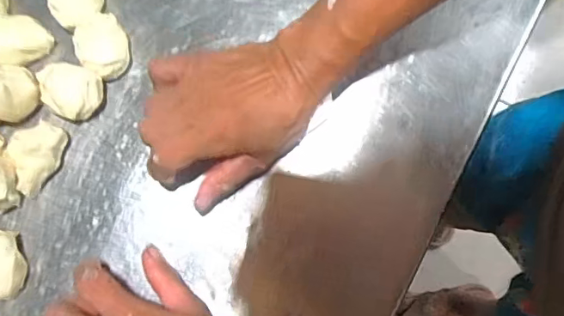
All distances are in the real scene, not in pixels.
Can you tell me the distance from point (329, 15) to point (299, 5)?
3.97 inches

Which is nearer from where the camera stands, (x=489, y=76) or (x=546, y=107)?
(x=489, y=76)

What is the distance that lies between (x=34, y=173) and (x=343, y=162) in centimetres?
23.7

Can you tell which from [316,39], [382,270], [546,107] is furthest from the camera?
[546,107]

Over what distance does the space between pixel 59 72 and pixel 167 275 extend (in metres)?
0.176

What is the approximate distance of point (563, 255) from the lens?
444mm

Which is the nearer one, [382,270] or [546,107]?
[382,270]

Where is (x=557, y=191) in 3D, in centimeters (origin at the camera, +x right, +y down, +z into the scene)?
(25.8, 3.2, 47.4)

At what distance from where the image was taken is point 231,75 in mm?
358

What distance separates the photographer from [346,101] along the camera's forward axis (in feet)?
1.352

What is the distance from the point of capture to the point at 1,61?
15.67 inches

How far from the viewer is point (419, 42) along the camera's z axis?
42.1 centimetres

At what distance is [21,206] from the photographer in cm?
39.7

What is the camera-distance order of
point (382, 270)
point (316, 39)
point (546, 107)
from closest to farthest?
point (316, 39)
point (382, 270)
point (546, 107)

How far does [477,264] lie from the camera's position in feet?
3.636

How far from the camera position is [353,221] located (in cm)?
39.9

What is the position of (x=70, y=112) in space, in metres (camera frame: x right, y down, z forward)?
(-0.162, -0.035, 0.389)

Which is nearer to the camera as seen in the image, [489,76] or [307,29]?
[307,29]

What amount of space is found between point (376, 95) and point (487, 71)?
0.094 m

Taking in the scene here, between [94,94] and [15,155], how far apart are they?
7.3cm

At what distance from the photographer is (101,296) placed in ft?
1.067

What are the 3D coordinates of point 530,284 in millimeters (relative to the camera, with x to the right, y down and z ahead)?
(249, 127, 506)

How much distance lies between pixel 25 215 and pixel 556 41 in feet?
4.483
